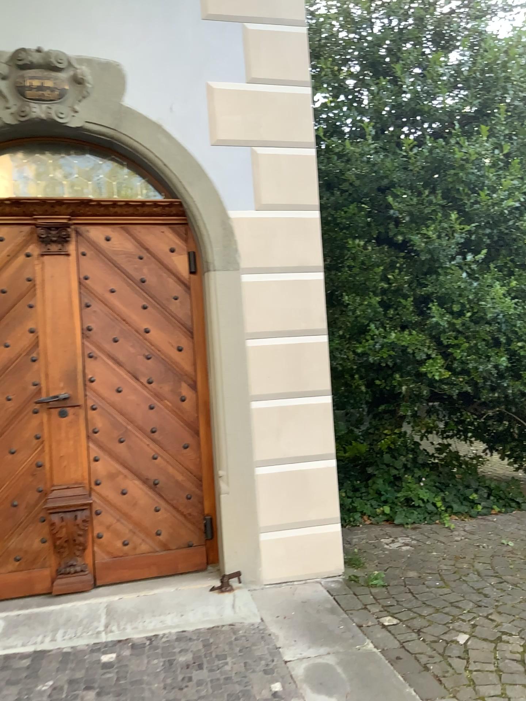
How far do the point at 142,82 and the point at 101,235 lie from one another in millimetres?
896

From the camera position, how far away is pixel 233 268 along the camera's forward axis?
3363 millimetres

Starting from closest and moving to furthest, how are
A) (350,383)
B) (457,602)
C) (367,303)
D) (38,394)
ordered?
(457,602), (38,394), (367,303), (350,383)

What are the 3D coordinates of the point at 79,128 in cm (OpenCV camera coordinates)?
(-100, -117, 322)

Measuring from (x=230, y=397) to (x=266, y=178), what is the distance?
131 centimetres

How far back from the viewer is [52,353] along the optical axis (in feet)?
10.6

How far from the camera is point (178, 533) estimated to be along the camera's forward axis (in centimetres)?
340

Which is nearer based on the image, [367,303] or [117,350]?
[117,350]

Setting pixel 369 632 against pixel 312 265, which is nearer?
pixel 369 632

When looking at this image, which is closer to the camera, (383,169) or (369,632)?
(369,632)

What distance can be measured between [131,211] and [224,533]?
1.91 meters

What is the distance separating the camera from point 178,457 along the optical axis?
11.2 feet

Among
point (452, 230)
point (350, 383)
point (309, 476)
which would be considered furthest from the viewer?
point (350, 383)

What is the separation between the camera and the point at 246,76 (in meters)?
3.49

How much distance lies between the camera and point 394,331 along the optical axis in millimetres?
4281

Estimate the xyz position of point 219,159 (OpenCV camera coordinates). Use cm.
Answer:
(-25, -107, 341)

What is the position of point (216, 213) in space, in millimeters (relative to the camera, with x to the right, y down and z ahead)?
(-260, -742, 3369)

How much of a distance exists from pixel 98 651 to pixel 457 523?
283 centimetres

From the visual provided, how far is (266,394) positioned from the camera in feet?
11.1

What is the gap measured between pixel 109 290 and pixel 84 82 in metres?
1.15

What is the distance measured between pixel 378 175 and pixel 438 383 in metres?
1.57

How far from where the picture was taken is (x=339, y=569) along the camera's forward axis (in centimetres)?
348

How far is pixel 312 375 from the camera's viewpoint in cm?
345
